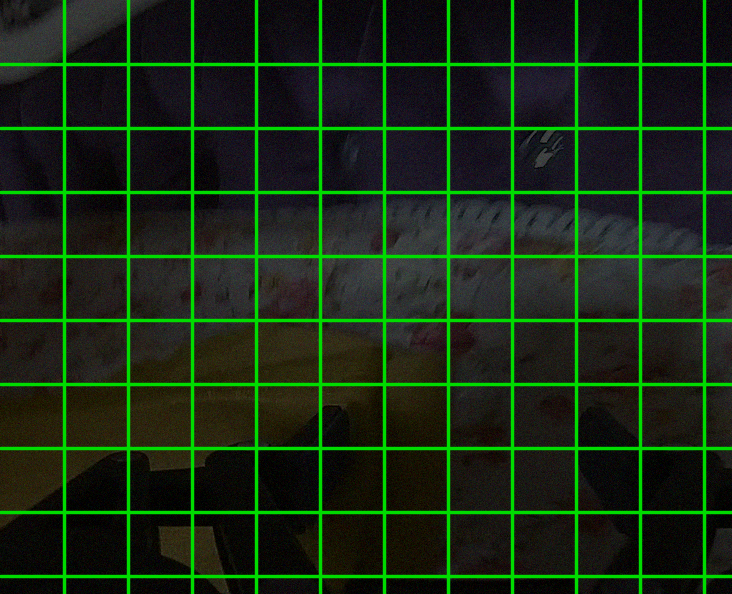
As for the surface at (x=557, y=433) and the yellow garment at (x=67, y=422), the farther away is the yellow garment at (x=67, y=422).
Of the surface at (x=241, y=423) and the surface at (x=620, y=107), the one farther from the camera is the surface at (x=620, y=107).
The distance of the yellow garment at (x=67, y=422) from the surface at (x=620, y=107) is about 10.3 inches.
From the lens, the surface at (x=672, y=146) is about 8.3 inches away.
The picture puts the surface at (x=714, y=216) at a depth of 8.5 inches.
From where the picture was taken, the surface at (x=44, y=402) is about 9.0 inches away.
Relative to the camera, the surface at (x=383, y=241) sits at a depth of 9.8 inches.
